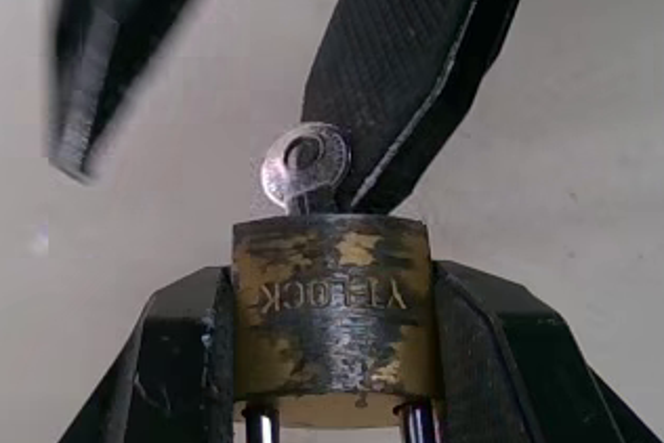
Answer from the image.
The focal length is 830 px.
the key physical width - 1.3 centimeters
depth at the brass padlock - 9.2 centimeters
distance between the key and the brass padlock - 2.3 centimeters
